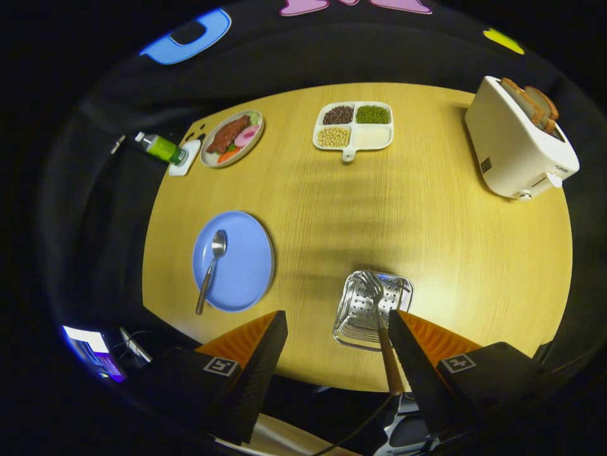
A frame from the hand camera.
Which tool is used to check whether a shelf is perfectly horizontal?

A spirit level

Distance of the spot at pixel (467, 264) relative to the table at (435, 253)?

Best guess: 0.057 m.

Please compute the straight-line distance between the spot at pixel (315, 283) and the spot at pixel (175, 213).

roughly 0.476 m

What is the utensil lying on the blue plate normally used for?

Scooping and eating food

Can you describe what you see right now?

I see a light wooden tabletop with several kitchen items and plates of food on it, with my dark and orange gripper fingers reaching in from the bottom.

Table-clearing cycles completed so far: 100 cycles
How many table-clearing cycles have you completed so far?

I have completed 100 table-clearing cycles so far.

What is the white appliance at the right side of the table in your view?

A toaster

